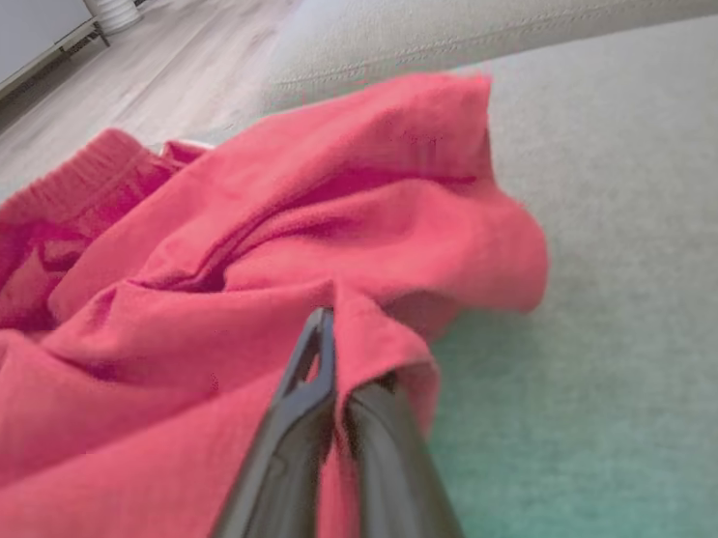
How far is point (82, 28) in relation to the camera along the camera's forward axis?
2487mm

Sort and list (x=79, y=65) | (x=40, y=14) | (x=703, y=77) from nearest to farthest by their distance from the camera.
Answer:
(x=703, y=77), (x=40, y=14), (x=79, y=65)

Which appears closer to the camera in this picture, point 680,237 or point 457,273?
point 457,273

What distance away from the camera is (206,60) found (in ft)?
6.15

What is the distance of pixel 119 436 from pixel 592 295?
14.3 centimetres

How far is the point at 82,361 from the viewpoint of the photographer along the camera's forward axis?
0.13 meters

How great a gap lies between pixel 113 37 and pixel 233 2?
2.898 ft

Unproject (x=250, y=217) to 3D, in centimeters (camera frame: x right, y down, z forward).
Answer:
(-3.1, -1.4, 13.3)

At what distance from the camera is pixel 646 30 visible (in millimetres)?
281

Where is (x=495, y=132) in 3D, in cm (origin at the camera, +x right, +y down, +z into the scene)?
(6.2, -6.3, 22.4)

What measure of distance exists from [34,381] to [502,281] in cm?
13.2

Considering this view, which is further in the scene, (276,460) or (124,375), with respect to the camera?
(124,375)

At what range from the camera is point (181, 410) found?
0.421 ft

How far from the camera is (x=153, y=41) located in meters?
2.41

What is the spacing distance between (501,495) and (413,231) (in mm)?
68

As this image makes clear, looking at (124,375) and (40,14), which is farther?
(40,14)

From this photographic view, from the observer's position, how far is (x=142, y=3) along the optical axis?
11.167 feet

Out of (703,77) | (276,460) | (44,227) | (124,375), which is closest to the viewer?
(276,460)

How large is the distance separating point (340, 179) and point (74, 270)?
0.343ft

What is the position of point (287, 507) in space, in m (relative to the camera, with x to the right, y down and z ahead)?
(-0.009, 0.031, 0.061)

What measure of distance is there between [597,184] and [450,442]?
0.373 ft

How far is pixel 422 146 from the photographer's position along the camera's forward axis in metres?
0.13

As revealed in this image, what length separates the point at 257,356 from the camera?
12.2cm
